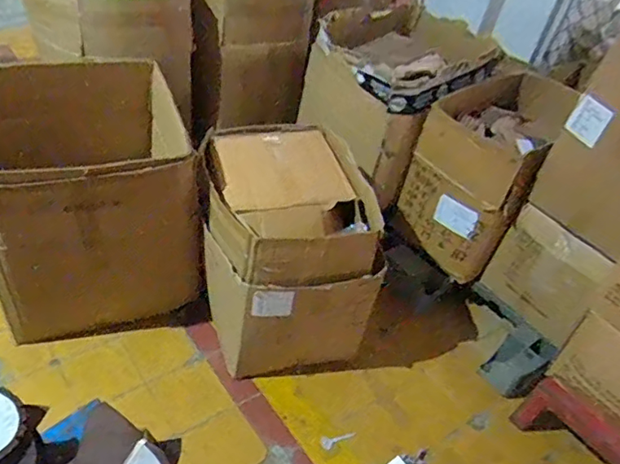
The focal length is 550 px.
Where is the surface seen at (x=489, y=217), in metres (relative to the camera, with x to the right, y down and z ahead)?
(0.522, -0.034, 1.686)

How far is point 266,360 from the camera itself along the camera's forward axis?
59.51 inches

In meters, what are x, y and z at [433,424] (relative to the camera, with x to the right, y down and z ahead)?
(0.359, 0.566, 1.586)

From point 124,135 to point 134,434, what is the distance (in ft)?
3.08

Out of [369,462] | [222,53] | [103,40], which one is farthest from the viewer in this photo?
[222,53]

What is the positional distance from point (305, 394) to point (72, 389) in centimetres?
66.0

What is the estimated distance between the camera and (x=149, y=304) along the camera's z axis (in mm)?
1552

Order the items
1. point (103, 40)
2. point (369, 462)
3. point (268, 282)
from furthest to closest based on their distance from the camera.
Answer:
point (103, 40) → point (369, 462) → point (268, 282)

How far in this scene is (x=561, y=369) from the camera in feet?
4.78

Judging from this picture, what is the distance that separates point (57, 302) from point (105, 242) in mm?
252

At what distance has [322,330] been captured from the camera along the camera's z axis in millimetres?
1477

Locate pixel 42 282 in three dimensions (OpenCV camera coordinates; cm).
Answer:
(-71.6, 13.6, 139.0)

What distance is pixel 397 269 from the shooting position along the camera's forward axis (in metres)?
1.92

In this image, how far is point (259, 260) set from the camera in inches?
51.62

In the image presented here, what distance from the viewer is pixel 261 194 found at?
1.45 metres

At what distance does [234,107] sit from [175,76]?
258mm

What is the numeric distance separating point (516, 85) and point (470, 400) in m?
1.07

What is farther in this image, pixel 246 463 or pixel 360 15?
pixel 360 15

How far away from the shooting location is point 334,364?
63.86 inches

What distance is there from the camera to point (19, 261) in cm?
132.2

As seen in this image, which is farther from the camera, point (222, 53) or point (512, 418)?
point (222, 53)

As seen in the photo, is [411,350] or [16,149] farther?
[411,350]

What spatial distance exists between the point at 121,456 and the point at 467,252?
1259mm
